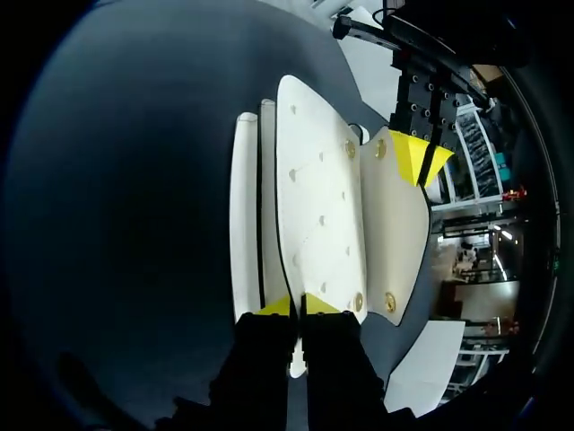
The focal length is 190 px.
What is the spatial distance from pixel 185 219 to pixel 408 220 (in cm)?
17.2

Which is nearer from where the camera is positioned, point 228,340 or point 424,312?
point 228,340

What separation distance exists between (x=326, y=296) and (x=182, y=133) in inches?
6.74

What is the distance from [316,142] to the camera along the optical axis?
136 mm

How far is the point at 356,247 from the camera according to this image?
0.581ft

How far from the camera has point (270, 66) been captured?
18.3 centimetres

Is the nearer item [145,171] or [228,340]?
[145,171]

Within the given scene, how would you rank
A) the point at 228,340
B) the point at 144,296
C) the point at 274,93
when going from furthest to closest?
1. the point at 274,93
2. the point at 228,340
3. the point at 144,296

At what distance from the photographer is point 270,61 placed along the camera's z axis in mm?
184

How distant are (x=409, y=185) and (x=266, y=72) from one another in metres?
0.207

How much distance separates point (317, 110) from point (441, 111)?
0.345ft

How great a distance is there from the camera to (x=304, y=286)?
0.114m

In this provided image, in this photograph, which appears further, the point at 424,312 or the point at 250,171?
the point at 424,312

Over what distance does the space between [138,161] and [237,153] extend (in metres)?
0.083

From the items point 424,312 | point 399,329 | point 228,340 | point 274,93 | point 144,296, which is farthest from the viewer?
point 424,312

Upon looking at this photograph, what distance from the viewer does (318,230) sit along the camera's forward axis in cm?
13.2

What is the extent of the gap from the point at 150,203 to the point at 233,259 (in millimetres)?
76

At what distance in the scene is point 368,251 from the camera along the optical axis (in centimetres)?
18.9

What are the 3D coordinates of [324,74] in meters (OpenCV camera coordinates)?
(0.047, -0.258, 0.253)

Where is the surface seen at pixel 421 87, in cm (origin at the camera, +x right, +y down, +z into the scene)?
(8.6, -9.3, 8.4)

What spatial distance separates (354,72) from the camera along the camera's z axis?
1.047 ft

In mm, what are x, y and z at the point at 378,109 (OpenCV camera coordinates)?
(183, -255, 346)

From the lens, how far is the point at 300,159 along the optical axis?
0.120 metres
